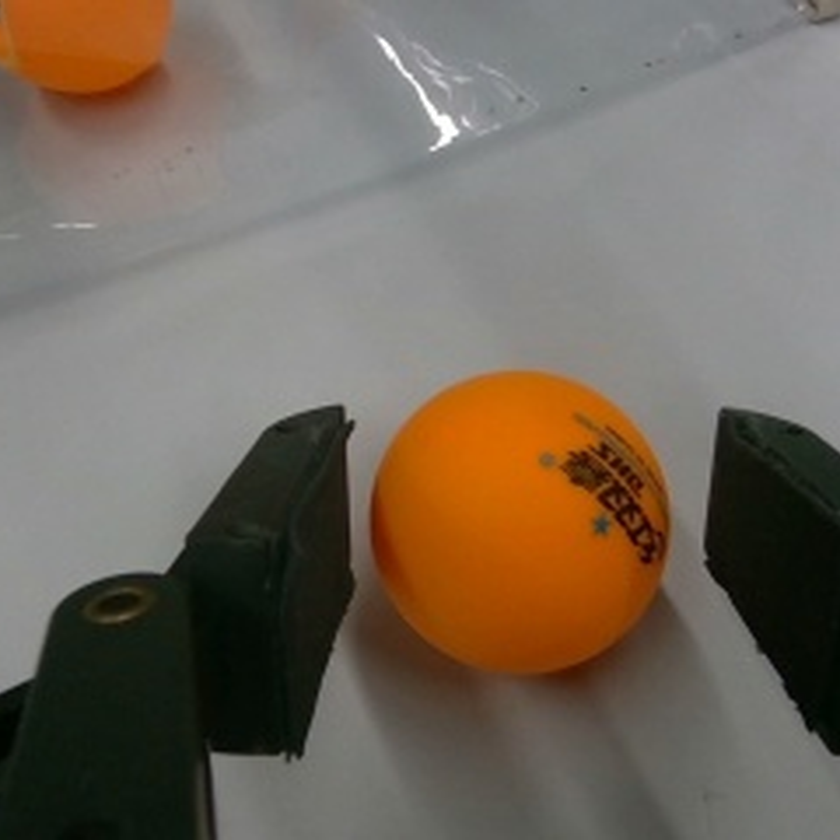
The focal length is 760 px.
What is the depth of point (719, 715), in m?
0.109
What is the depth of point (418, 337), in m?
0.136
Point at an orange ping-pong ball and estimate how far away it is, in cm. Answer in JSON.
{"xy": [523, 523], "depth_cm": 8.3}
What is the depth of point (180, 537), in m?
0.117
